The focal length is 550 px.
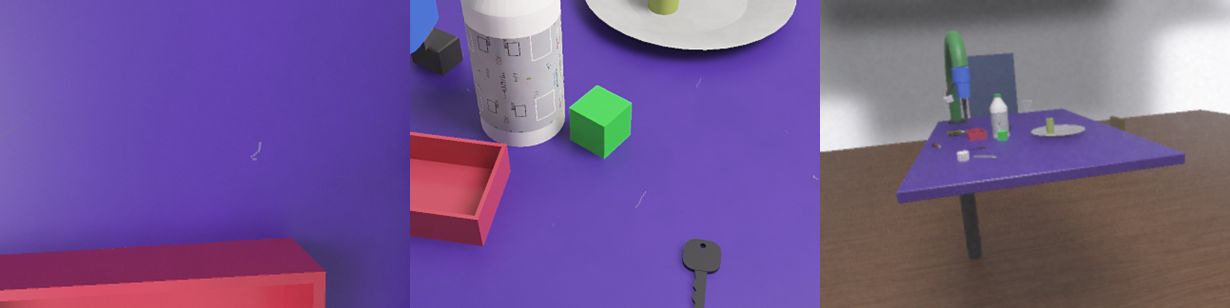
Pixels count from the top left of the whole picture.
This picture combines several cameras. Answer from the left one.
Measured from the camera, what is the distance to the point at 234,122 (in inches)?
6.11

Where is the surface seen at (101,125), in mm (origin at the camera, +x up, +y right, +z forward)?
(8, -29, 150)

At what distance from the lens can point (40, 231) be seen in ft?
0.498

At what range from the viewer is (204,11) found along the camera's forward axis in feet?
0.492

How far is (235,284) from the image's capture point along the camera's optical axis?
5.18 inches

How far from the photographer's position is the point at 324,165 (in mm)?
160

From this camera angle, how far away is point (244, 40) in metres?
0.153

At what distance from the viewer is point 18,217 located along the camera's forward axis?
15.0 centimetres

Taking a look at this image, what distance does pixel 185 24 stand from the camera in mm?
150

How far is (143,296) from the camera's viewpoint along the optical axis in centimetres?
15.6
